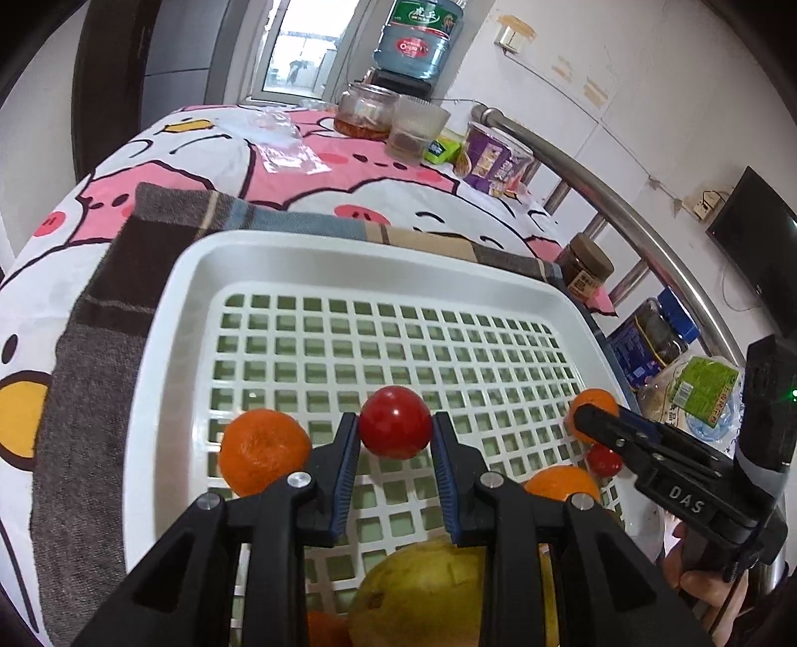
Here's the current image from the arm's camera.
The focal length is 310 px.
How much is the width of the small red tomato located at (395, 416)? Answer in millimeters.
Around 27 millimeters
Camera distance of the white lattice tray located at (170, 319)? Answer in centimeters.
Around 11.2 centimeters
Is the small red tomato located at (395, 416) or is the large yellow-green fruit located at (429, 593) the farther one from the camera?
The small red tomato
